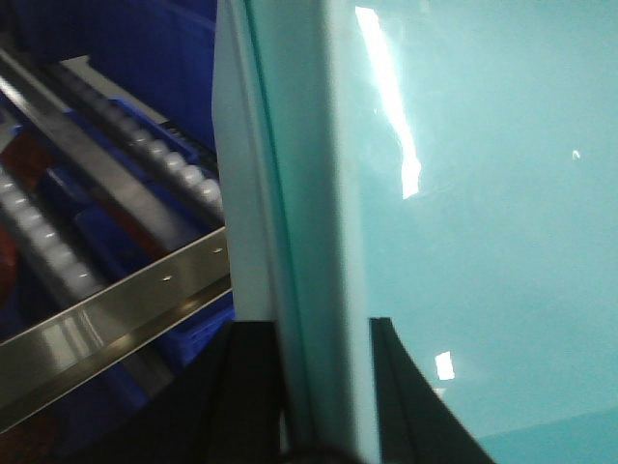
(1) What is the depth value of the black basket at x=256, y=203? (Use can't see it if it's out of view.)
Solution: can't see it
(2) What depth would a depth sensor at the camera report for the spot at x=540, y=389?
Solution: 19.7 cm
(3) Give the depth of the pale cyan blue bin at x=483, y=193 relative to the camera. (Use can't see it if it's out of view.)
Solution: 19.9 cm
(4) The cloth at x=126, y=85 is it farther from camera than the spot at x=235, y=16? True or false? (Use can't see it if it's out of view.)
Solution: can't see it
